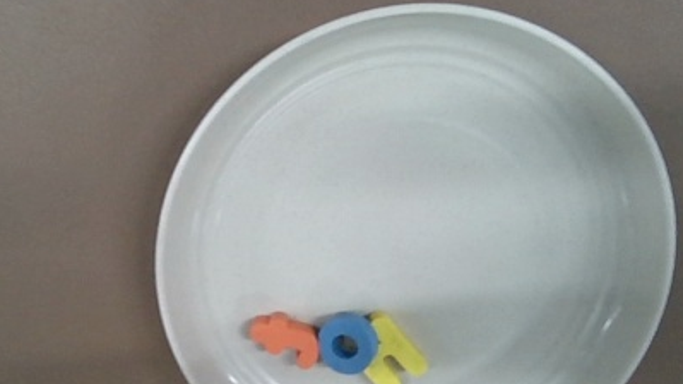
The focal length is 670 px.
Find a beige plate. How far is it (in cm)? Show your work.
Position in the image: (543, 148)
Endpoints: (156, 250), (675, 250)
Span in the image = 675 - 156 = 519 px
Physical span ≈ 19.6 cm
Depth = focal length · physical span / span in the image = 670 · 19.6 / 519 = 25.3 cm
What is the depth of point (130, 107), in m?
0.260
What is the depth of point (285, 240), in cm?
27.0
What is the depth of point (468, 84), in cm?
24.7
